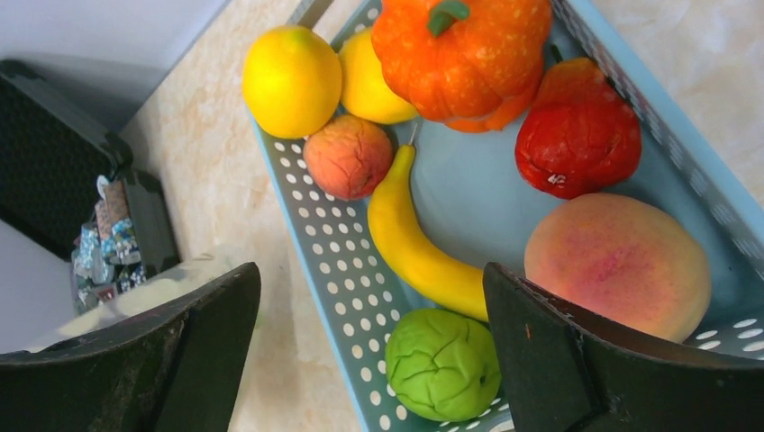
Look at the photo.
The width of the lemon at column 293, row 71 is 67 mm.
The distance between the camera and the orange pumpkin at column 457, row 49 comes out to 160 mm.
